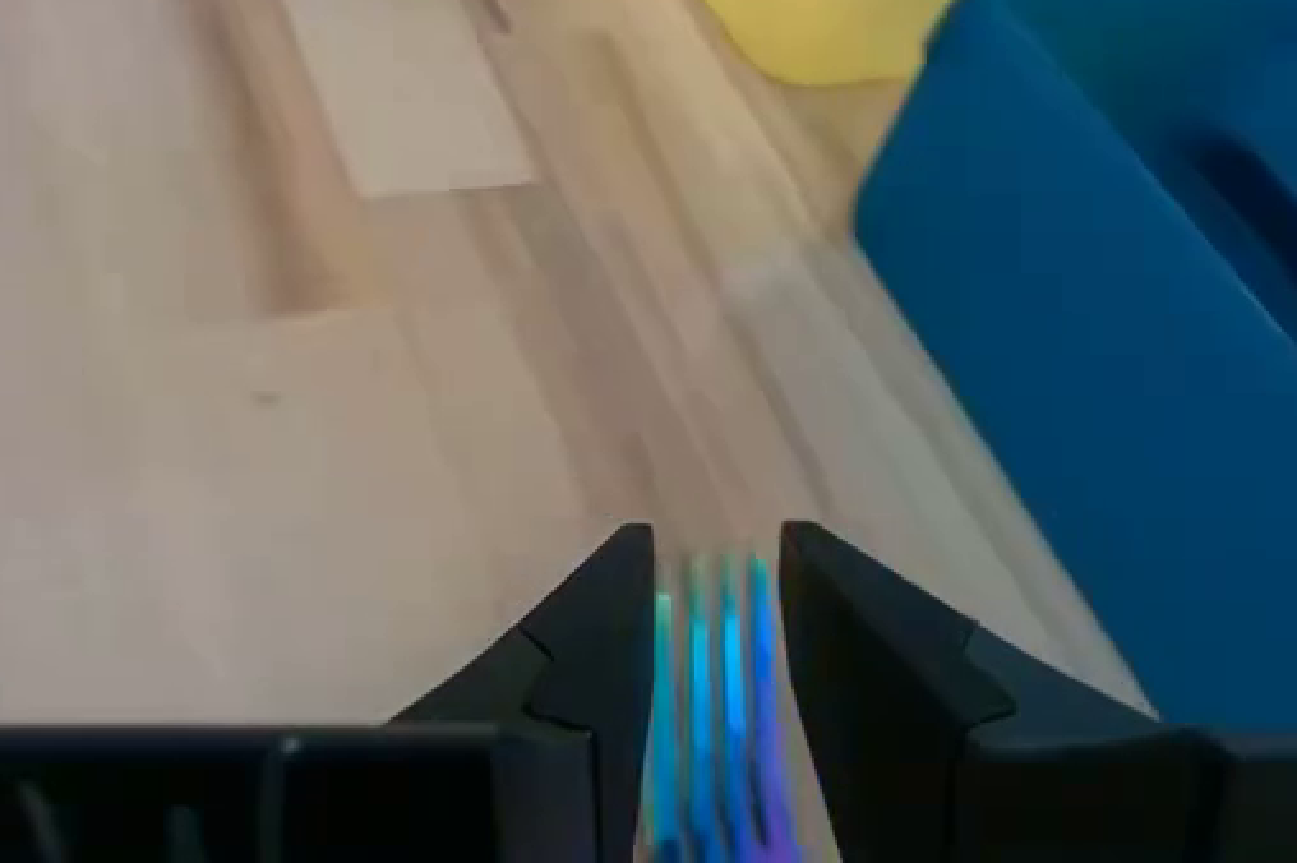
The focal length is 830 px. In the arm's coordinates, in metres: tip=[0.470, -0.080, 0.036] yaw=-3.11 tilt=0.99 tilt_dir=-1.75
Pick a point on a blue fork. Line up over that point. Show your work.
Blue fork: at (721, 675)
Going straight down, the gripper lands at: (634, 645)
Error right in the image ≈ 0.014 m
Error up in the image ≈ -0.004 m
Image right, in the arm's axes = (cos(yaw), sin(yaw)) = (cos(-3.11), sin(-3.11)) = (-1.000, -0.032)
Image up, in the arm's axes = (-sin(yaw), cos(yaw)) = (0.032, -1.000)
Move = error right × image right + error up × image up = 0.014 × (-1.000, -0.032) + (-0.004) × (0.032, -1.000) = (-0.014, 0.004) m
Target = tip + move = (0.470, -0.080) + (-0.014, 0.004) = (0.456, -0.076) m
Distance to move = √((-0.014)² + 0.004²) = 0.015 m
Already lined up (within 0.02 m)? 0.015 < 0.02, so yes
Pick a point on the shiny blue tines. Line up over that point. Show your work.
Shiny blue tines: at (721, 616)
Going straight down, the gripper lands at: (634, 645)
Error right in the image ≈ 0.016 m
Error up in the image ≈ 0.006 m
Image right, in the arm's axes = (cos(yaw), sin(yaw)) = (cos(-3.11), sin(-3.11)) = (-1.000, -0.032)
Image up, in the arm's axes = (-sin(yaw), cos(yaw)) = (0.032, -1.000)
Move = error right × image right + error up × image up = 0.016 × (-1.000, -0.032) + 0.006 × (0.032, -1.000) = (-0.016, -0.007) m
Target = tip + move = (0.470, -0.080) + (-0.016, -0.007) = (0.454, -0.087) m
Distance to move = √((-0.016)² + (-0.007)²) = 0.017 m
Already lined up (within 0.02 m)? 0.017 < 0.02, so yes
